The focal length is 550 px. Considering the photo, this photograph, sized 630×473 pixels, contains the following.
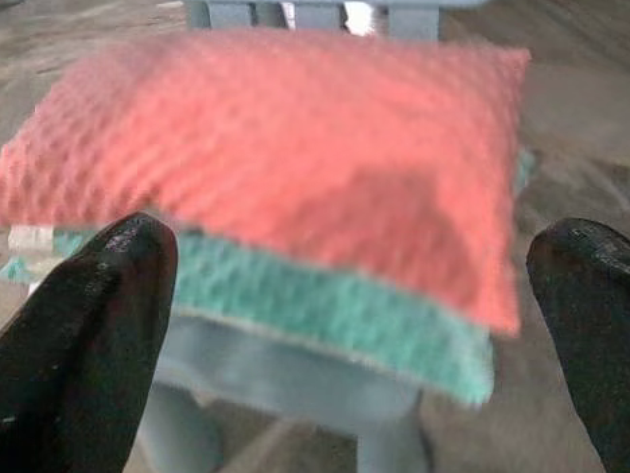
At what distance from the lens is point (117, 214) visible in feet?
1.220

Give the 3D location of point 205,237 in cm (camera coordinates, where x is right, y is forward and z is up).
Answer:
(-8.4, 42.1, -0.1)

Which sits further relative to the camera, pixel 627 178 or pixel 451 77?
pixel 627 178

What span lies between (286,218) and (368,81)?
0.122m

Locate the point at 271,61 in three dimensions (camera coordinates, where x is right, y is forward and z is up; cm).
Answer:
(-3.3, 40.6, 13.1)

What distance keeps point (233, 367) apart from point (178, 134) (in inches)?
7.12

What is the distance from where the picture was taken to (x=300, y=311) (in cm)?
38.6

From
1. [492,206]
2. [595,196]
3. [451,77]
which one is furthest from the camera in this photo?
[595,196]

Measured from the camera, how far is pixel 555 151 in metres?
1.023

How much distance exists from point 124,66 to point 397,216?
276mm

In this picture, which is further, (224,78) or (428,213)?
(224,78)

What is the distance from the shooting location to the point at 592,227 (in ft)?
0.311

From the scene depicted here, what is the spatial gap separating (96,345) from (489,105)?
337 millimetres

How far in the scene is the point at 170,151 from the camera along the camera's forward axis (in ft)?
1.206

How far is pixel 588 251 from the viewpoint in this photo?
0.287 ft

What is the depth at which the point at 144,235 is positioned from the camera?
92 millimetres

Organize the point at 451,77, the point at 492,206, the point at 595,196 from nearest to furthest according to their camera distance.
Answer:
1. the point at 492,206
2. the point at 451,77
3. the point at 595,196

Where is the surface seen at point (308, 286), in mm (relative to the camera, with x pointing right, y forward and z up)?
(-4, 388, -35)

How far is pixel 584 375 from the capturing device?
8.7 cm

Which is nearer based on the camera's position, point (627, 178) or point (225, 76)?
point (225, 76)

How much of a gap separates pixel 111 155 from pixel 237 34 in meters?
0.155

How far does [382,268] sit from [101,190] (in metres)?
0.202

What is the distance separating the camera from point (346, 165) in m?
0.332
